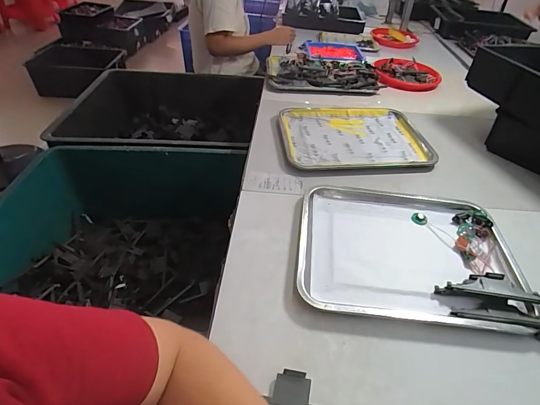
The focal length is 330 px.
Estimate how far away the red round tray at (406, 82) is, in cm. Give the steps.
Edges: (374, 70), (441, 79)
Actual size ≈ 24.0 cm
Size in the image = √((441 − 374)² + (79 − 70)²) = 68 px
Depth = focal length × actual size ÷ size in the image = 330 × 24.0 ÷ 68 = 116.5 cm
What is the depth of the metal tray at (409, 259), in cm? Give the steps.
Edges: (297, 258), (528, 285)
Actual size ≈ 38.7 cm
Size in the image = √((528 − 297)² + (285 − 258)²) = 233 px
Depth = focal length × actual size ÷ size in the image = 330 × 38.7 ÷ 233 = 54.8 cm
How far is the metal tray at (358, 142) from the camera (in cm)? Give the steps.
Edges: (284, 151), (436, 152)
Actual size ≈ 37.5 cm
Size in the image = √((436 − 284)² + (152 − 151)²) = 152 px
Depth = focal length × actual size ÷ size in the image = 330 × 37.5 ÷ 152 = 81.4 cm
